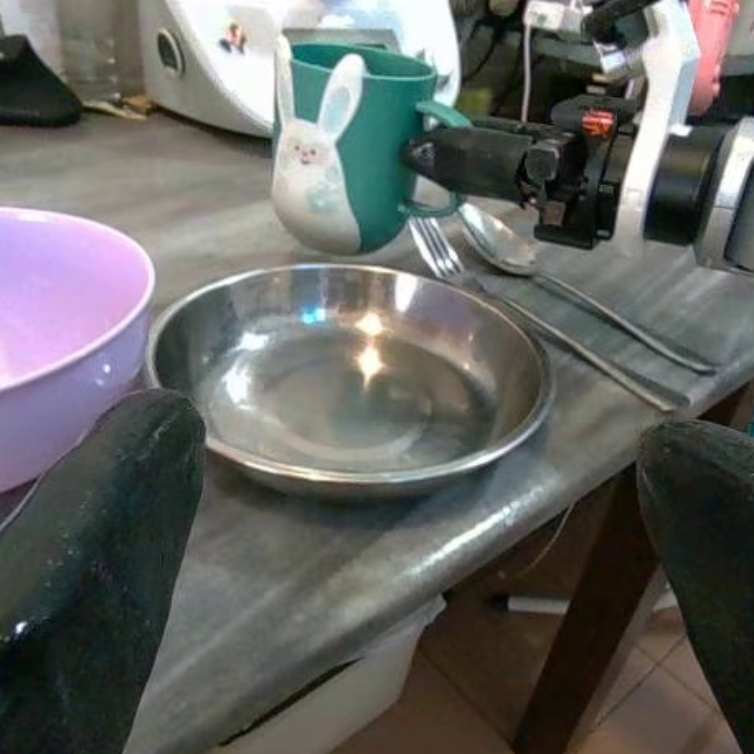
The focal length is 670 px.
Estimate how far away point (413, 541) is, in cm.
22.0
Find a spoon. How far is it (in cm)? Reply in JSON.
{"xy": [504, 248], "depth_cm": 40.6}
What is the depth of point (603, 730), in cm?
91.1
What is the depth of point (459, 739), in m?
0.880
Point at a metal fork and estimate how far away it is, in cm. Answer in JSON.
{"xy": [438, 251], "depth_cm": 39.4}
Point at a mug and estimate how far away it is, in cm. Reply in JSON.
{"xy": [353, 103], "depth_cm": 29.6}
